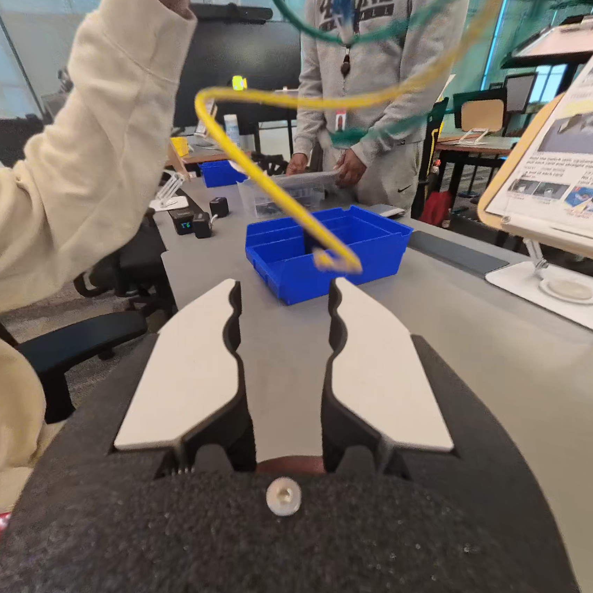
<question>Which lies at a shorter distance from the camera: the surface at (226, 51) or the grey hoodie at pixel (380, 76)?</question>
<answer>grey hoodie at pixel (380, 76)</answer>
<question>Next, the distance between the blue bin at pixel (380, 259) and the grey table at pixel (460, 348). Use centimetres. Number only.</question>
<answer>22.3</answer>
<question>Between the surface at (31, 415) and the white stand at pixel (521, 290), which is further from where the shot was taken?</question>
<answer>white stand at pixel (521, 290)</answer>
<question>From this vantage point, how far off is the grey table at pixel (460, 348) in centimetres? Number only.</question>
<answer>42.7</answer>
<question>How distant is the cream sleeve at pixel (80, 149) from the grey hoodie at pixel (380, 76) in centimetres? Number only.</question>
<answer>95.4</answer>
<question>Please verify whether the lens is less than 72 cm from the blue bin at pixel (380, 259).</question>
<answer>Yes</answer>
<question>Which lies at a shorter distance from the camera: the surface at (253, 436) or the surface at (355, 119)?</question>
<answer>surface at (253, 436)</answer>
